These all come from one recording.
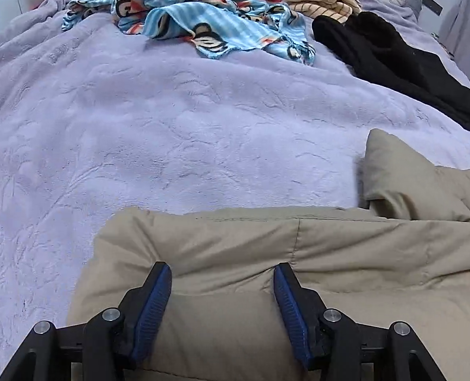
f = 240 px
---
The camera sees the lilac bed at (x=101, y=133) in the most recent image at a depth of 18.1 cm.
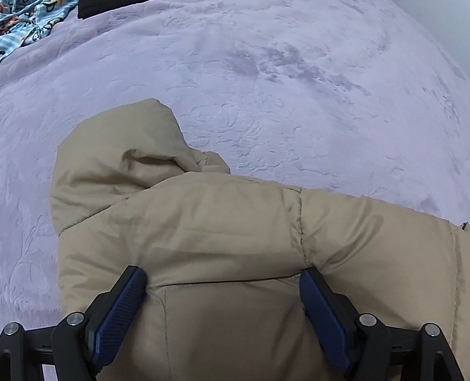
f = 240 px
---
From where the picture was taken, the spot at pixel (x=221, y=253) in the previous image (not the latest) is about 11.7 cm away.
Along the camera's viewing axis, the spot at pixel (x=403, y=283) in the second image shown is 10.6 cm out.
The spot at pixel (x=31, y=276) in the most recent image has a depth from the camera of 16.6 cm.
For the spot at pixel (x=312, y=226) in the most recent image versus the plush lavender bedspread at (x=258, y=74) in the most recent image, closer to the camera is the spot at pixel (x=312, y=226) in the most recent image.
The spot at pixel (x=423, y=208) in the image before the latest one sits 13.1 cm from the camera.
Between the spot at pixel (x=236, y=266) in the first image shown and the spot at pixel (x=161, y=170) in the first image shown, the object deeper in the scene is the spot at pixel (x=161, y=170) in the first image shown.
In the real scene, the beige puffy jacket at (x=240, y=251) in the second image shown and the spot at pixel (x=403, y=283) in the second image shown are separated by 9.6 cm, point to point.
